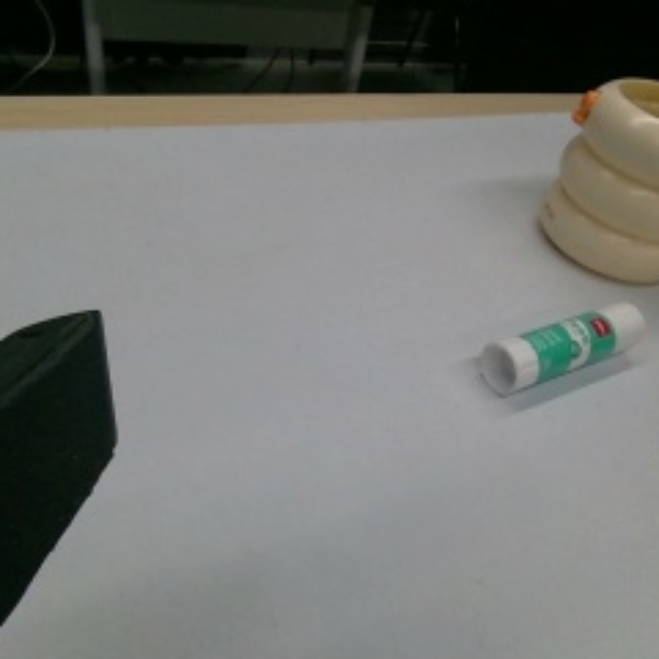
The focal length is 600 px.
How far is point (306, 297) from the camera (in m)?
0.314
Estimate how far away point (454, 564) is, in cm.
22.0
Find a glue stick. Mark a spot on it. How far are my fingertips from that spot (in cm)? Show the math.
Where the fingertips would meet: at (405, 340), depth ≈ 11.2 cm
Glue stick: at (572, 344), depth ≈ 29.3 cm
Forward = object depth - fingertip depth = 29.3 - 11.2 = 18.1 cm
Right of the fingertips ≈ 9.9 cm
Down from the fingertips ≈ 0.5 cm
Total distance = √(forward² + right² + down²) = √(18.1² + 9.9² + 0.5²) = 20.6 cm
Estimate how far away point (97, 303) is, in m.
0.280
